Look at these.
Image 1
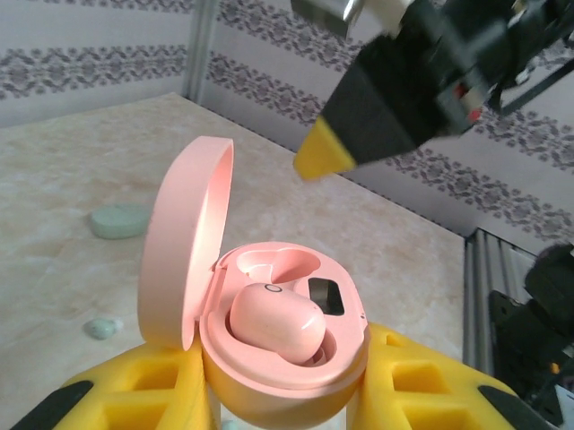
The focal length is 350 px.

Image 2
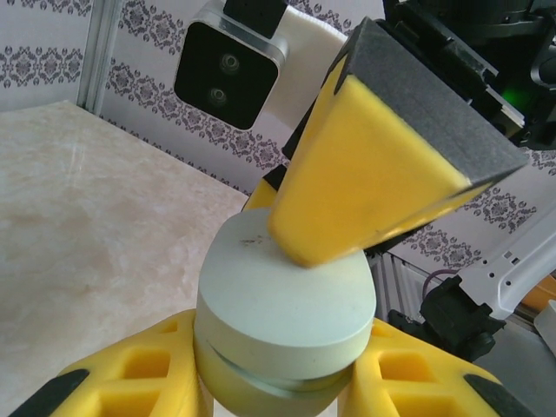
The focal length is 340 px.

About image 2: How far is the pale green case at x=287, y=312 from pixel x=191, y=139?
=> The distance is about 74.9 centimeters.
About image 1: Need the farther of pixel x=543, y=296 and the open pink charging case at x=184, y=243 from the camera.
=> Pixel x=543, y=296 lies farther out.
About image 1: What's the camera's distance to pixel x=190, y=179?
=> Estimated at 6.6 centimeters.
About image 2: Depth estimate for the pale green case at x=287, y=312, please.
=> Estimated at 6.5 centimeters.
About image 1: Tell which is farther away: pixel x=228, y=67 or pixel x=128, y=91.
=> Pixel x=228, y=67, it's more distant.
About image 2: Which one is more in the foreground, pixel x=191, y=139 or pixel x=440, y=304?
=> It's pixel x=440, y=304.
